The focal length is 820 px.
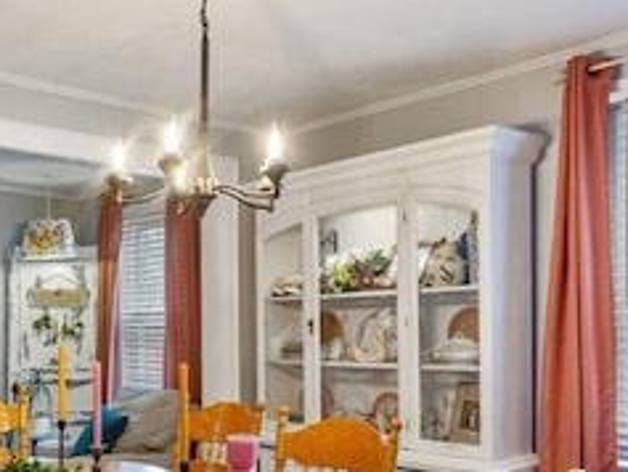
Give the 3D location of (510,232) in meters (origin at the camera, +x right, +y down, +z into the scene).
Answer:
(0.76, 0.00, 3.51)

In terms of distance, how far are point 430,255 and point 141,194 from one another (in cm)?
154

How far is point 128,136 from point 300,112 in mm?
894

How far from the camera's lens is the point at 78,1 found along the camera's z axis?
2813 millimetres

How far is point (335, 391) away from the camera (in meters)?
3.87

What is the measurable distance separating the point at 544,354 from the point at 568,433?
12.7 inches

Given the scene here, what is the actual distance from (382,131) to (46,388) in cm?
330

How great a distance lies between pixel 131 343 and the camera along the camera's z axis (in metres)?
5.62

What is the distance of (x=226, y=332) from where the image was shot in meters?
4.39

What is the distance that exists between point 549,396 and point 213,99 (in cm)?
202

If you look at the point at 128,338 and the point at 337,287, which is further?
the point at 128,338

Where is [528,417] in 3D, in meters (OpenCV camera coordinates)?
(0.86, 0.76, 3.53)

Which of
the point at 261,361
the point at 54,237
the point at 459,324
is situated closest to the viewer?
the point at 459,324

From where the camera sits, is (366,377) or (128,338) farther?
(128,338)

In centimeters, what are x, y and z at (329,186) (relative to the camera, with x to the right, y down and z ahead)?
(5, -21, 389)

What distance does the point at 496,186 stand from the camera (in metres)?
3.46

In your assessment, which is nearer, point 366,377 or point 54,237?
point 366,377

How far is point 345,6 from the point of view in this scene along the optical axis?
9.92 ft

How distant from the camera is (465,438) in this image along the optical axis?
3430 mm

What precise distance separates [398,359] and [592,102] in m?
1.23

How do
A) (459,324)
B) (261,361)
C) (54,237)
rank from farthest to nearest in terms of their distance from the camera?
1. (54,237)
2. (261,361)
3. (459,324)

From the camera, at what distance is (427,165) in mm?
3590

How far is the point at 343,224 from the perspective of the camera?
12.8 feet
